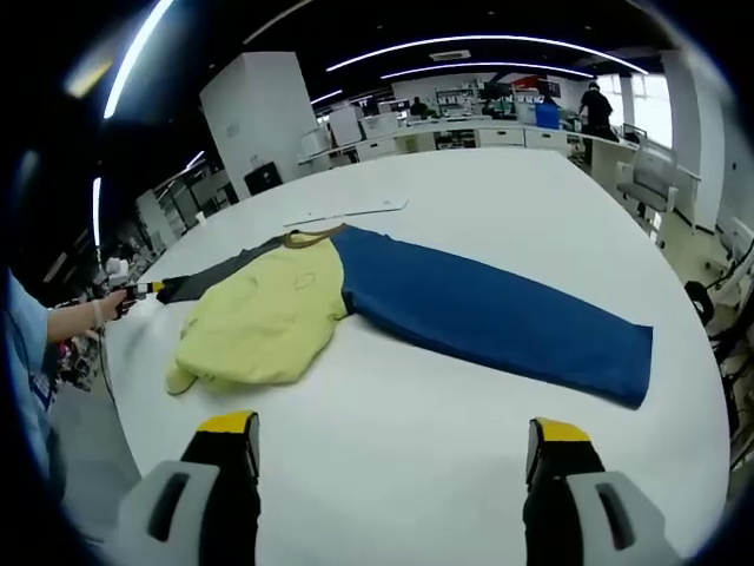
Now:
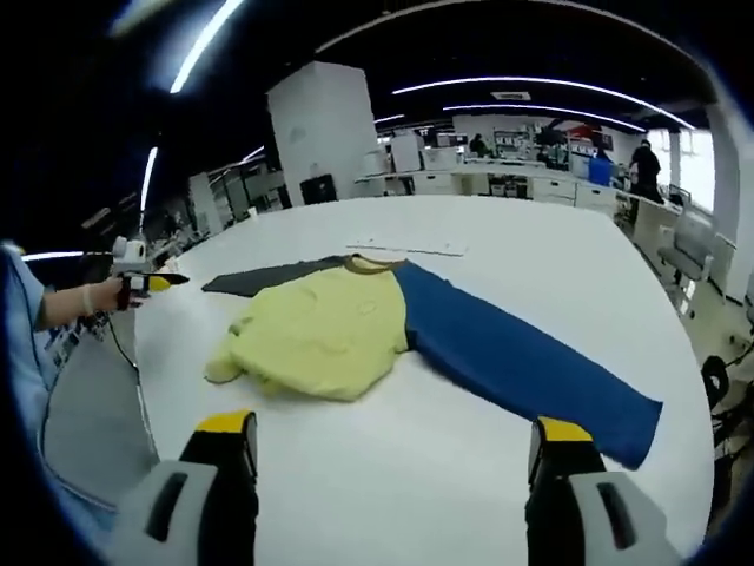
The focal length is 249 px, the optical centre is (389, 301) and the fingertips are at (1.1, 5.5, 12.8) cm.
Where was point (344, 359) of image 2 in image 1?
[284, 338]
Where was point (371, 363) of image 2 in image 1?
[311, 337]
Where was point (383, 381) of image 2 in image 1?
[325, 352]
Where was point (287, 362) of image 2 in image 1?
[229, 355]
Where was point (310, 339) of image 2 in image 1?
[251, 326]
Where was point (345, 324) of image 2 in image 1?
[284, 302]
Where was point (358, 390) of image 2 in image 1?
[300, 368]
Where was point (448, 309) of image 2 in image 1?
[387, 264]
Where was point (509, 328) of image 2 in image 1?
[459, 272]
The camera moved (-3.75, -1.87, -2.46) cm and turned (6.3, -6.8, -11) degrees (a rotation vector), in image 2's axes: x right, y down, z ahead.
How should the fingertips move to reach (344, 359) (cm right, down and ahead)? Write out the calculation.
Match in image 1: (284, 338)
Lens distortion: too large to triangulate
Depth by eye ≈ 26.8 cm
Right of the camera ≈ -5.0 cm
Down from the camera ≈ 6.3 cm
From the fingertips = (right, down, depth) − fingertips = (-5.0, 6.3, 26.8) − (1.1, 5.5, 12.8) = (-6.1, 0.8, 14.0) cm
Would the fingertips close on that exact spot? no
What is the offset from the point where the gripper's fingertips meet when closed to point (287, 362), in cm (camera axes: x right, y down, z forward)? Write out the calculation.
Match in image 1: (229, 355)
Lens distortion: too large to triangulate
Depth by eye ≈ 24.1 cm
Right of the camera ≈ -10.7 cm
Down from the camera ≈ 6.4 cm
From the fingertips = (right, down, depth) − fingertips = (-10.7, 6.4, 24.1) − (1.1, 5.5, 12.8) = (-11.8, 0.9, 11.3) cm
Would the fingertips close on that exact spot? no
